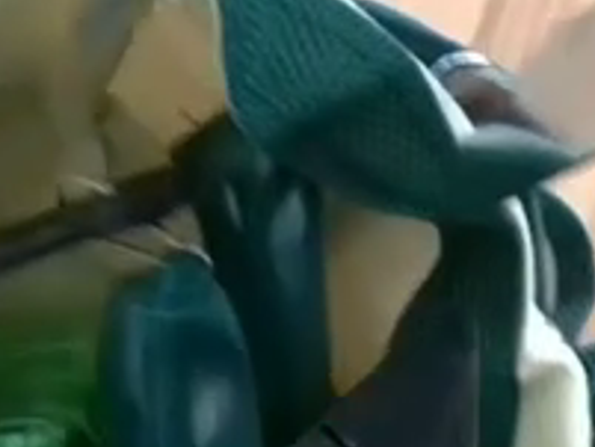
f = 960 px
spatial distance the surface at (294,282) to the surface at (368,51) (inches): 1.3
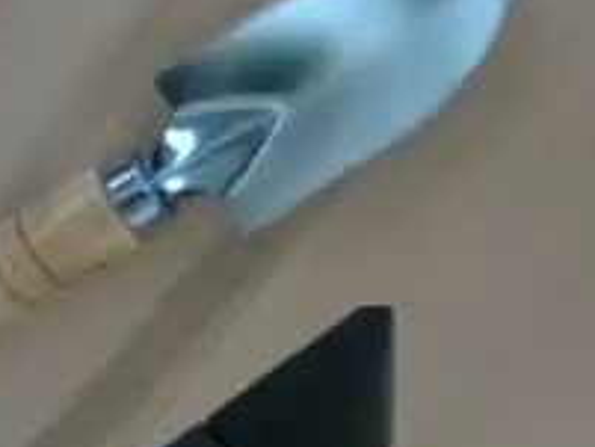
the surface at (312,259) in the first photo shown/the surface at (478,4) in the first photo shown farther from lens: surface at (478,4) in the first photo shown
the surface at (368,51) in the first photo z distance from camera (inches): 4.4
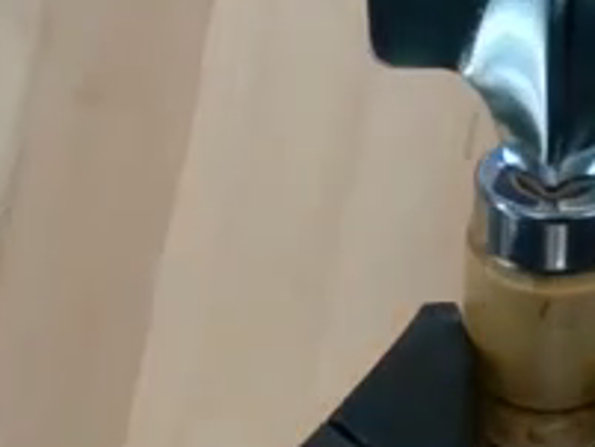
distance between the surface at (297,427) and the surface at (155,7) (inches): 4.7
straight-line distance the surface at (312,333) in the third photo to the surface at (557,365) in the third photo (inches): 6.7
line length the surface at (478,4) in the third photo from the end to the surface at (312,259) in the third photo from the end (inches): 5.6
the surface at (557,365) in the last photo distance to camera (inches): 3.5
